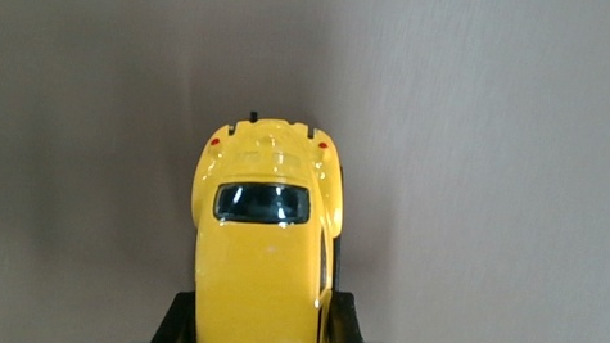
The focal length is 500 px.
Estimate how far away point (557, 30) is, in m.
0.161
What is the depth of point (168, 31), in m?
0.167
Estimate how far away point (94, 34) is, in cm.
16.8
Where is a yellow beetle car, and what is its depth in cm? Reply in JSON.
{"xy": [266, 199], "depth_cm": 12.3}
